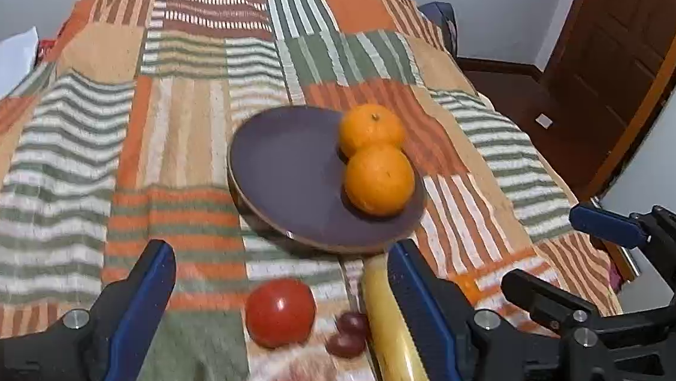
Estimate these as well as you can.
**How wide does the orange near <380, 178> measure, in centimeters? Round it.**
6 centimeters

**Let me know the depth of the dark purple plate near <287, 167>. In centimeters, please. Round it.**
35 centimeters

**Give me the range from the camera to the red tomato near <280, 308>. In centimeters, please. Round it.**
22 centimeters

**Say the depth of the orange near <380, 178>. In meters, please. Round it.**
0.30 meters

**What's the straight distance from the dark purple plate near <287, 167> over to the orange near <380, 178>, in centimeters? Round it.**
9 centimeters

